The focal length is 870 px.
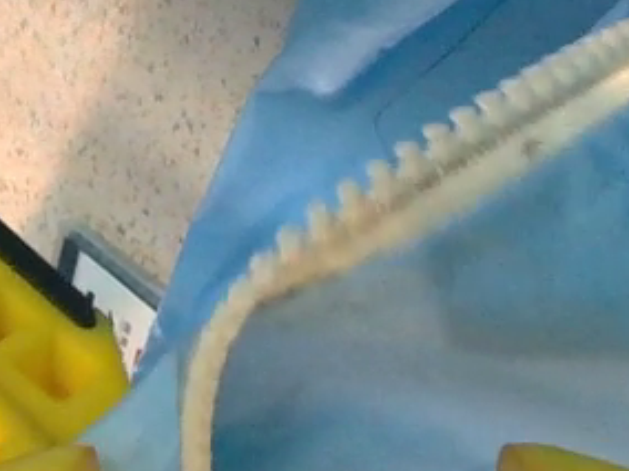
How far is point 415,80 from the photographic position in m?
0.238

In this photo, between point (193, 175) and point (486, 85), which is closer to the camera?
point (486, 85)

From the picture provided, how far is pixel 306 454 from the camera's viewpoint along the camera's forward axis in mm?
123

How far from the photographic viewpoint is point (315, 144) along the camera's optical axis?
256 millimetres

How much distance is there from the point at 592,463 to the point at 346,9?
0.562 feet

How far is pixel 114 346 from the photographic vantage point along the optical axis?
0.139m

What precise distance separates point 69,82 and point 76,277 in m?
0.085

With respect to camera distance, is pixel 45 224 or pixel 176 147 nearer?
pixel 176 147

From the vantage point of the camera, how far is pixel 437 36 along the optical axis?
23.1 cm

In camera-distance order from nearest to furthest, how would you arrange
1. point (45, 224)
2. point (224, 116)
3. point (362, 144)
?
point (362, 144) < point (224, 116) < point (45, 224)

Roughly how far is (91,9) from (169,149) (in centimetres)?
7.9

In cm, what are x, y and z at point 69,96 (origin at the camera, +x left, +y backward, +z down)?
(10.6, -36.7, -6.0)

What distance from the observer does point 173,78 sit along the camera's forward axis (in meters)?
0.320

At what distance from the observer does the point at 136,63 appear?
335mm

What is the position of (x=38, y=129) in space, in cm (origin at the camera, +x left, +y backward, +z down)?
(12.5, -38.5, -4.8)

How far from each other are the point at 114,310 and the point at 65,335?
8.03 inches

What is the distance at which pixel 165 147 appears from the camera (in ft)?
1.066
